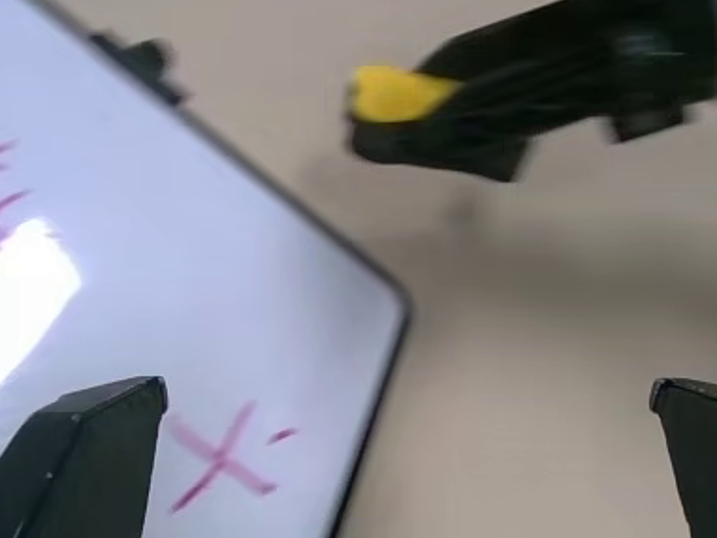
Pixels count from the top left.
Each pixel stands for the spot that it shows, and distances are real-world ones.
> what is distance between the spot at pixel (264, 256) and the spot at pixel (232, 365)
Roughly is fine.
Roughly 43 mm
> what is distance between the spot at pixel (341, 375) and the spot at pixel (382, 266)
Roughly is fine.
Roughly 71 mm
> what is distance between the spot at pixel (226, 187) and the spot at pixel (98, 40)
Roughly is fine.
Roughly 60 mm
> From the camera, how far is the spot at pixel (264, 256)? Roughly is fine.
Roughly 241 mm
